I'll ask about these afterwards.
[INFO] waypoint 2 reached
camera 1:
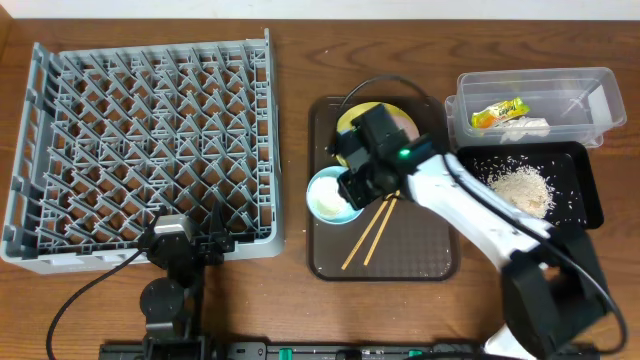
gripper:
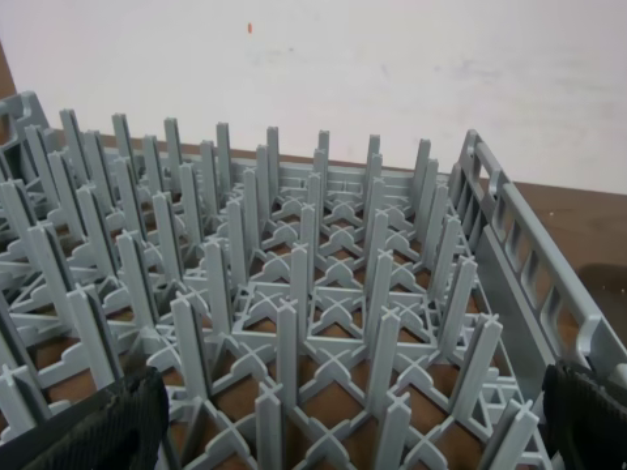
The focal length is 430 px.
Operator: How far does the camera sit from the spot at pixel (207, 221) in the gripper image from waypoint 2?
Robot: 0.434 metres
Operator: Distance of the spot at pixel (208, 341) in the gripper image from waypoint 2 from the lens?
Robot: 0.302 metres
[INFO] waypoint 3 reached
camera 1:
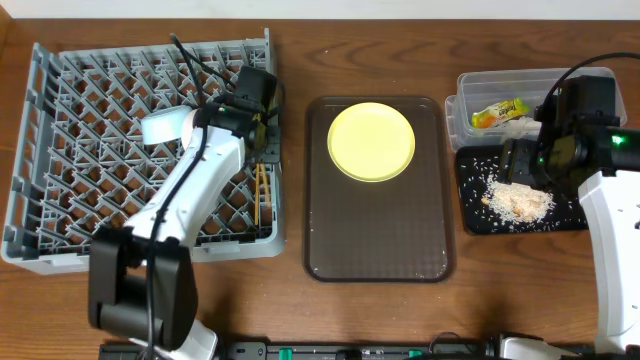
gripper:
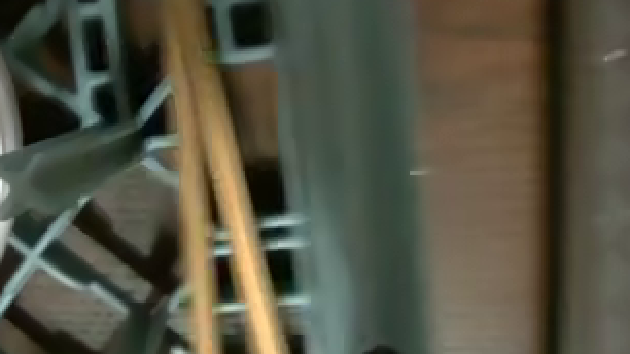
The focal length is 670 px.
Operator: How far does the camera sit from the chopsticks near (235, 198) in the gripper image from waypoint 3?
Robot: 0.175 metres
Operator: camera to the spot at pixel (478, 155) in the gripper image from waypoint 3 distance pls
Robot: 0.199 metres
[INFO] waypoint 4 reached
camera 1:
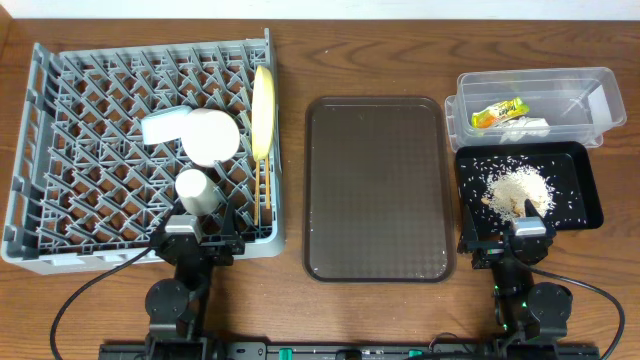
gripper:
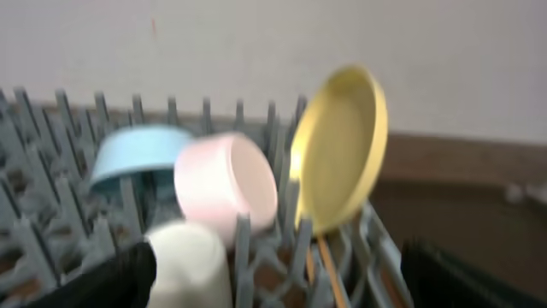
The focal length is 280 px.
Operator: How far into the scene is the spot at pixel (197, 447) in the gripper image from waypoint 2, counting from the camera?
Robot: 0.249 metres
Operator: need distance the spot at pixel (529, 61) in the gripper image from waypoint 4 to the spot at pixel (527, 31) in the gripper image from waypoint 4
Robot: 0.067 metres
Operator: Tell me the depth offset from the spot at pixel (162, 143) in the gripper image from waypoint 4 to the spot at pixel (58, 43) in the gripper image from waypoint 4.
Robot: 0.255 metres
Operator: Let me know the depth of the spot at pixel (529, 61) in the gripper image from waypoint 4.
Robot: 0.588 metres
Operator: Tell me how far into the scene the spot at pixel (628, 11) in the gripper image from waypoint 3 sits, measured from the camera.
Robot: 0.195 metres
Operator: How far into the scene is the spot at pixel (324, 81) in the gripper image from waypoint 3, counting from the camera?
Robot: 0.182 metres
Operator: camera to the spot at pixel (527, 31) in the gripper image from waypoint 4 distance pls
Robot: 0.558 metres
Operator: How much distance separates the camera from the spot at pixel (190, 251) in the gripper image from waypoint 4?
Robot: 0.173 metres
